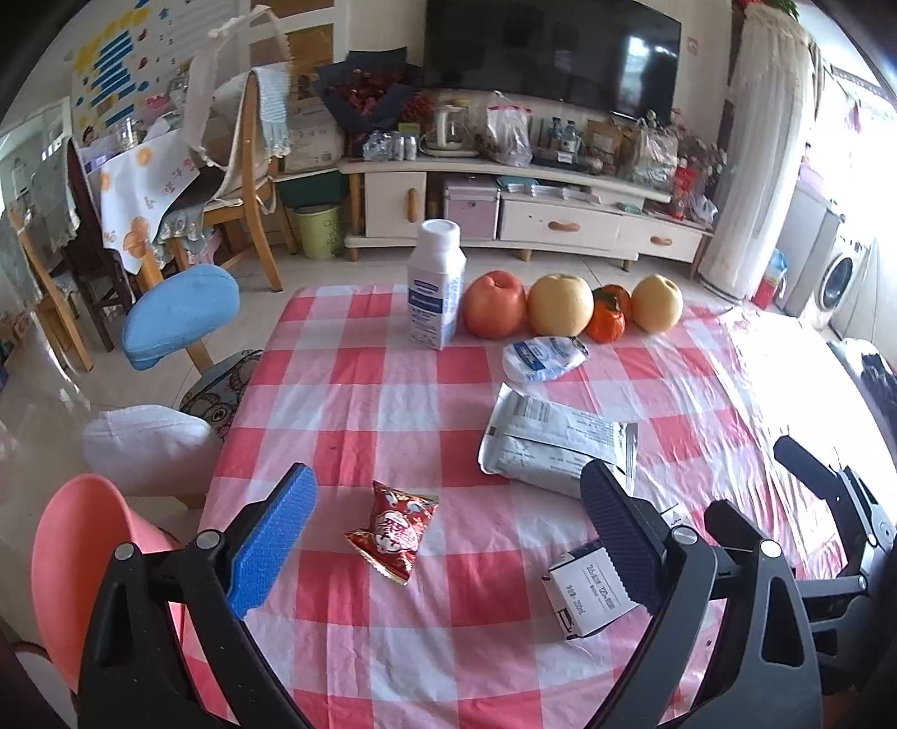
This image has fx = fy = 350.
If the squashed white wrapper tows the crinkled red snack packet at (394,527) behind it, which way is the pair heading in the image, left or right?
right
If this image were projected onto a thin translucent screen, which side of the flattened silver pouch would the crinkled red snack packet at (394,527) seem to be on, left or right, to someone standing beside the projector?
left
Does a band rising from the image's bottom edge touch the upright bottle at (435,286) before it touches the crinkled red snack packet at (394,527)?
no
